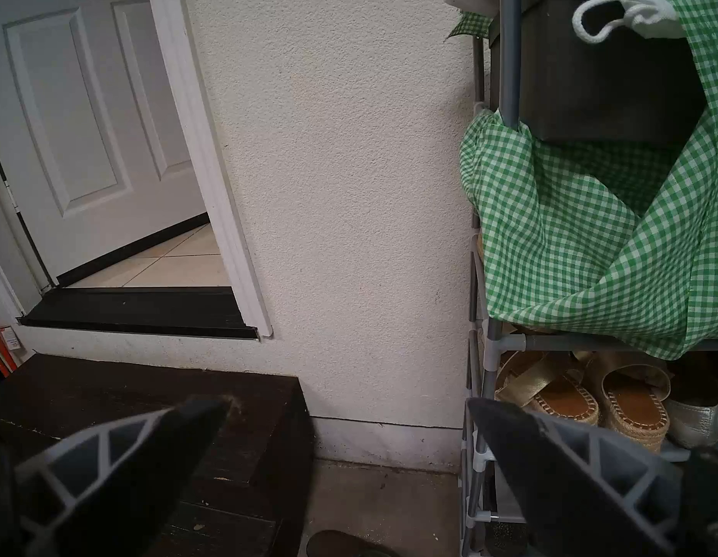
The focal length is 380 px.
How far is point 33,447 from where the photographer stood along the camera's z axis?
82.4 centimetres

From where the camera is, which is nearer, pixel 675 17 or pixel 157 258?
pixel 675 17

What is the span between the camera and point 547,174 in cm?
24.2

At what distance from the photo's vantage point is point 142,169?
121.4cm

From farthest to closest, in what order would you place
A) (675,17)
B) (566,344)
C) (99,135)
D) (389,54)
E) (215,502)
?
(99,135) > (215,502) > (389,54) > (566,344) > (675,17)

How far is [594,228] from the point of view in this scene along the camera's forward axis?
0.806 ft

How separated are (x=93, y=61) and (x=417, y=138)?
43.84 inches

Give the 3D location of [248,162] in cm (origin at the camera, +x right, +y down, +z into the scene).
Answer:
(-18.4, -19.6, 62.3)

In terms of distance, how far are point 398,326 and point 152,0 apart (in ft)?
2.262

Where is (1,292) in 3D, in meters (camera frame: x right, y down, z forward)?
(-1.080, 0.028, 0.953)

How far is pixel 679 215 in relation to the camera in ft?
0.604

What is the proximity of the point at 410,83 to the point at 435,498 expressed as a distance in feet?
2.990

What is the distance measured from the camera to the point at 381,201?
610mm

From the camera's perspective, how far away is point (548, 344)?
28.2 centimetres

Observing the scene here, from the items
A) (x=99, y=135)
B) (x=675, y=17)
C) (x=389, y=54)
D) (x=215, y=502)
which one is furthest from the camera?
(x=99, y=135)

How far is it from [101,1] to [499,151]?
1.387 metres

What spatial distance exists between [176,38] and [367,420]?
857 millimetres

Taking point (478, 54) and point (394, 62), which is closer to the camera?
point (478, 54)

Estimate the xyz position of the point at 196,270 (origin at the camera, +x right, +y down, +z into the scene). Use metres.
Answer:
(-0.474, -0.027, 1.068)

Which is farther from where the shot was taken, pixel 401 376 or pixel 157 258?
pixel 157 258

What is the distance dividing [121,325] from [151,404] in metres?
0.223

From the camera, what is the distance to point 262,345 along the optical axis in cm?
82.2

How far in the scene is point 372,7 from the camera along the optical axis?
482mm
